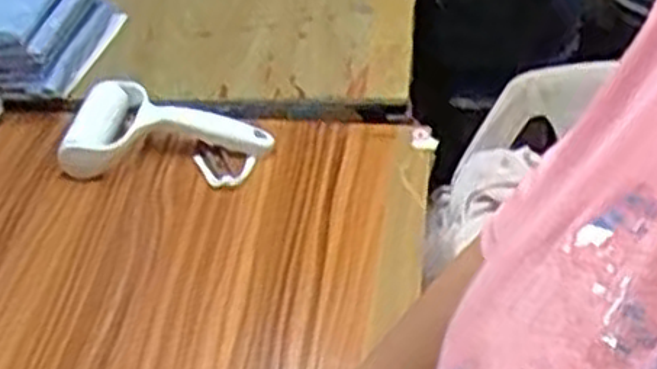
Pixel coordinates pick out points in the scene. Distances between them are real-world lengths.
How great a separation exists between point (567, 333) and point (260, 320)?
19.02 inches

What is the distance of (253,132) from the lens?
0.91 meters

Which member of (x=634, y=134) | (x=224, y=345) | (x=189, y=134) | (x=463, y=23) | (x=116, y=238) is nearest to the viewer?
(x=634, y=134)

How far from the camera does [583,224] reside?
0.27m

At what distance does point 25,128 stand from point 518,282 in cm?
75.2

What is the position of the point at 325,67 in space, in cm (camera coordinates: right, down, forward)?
(-0.4, -12.4, 102.2)

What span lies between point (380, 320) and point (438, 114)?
0.74 metres

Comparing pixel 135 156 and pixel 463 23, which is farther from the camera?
pixel 463 23

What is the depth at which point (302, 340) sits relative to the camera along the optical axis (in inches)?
27.86

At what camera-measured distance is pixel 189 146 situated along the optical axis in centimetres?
93.0

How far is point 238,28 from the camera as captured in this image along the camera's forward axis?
1.13 m

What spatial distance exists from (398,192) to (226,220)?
0.507 feet

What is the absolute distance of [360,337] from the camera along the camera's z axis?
707 millimetres

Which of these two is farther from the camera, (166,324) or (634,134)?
(166,324)

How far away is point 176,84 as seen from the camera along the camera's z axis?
985 millimetres

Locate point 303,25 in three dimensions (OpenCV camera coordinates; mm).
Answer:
(-30, -184, 1115)

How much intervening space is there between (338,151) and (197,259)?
0.631ft

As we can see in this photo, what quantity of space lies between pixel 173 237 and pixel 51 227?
0.364ft

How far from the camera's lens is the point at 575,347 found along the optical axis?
0.836 ft

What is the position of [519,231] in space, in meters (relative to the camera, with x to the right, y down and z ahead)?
(0.062, 0.016, 0.315)

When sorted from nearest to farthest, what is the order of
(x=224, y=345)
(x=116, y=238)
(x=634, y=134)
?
(x=634, y=134), (x=224, y=345), (x=116, y=238)

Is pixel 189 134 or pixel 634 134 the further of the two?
pixel 189 134

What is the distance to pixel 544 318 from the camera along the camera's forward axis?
0.888 feet
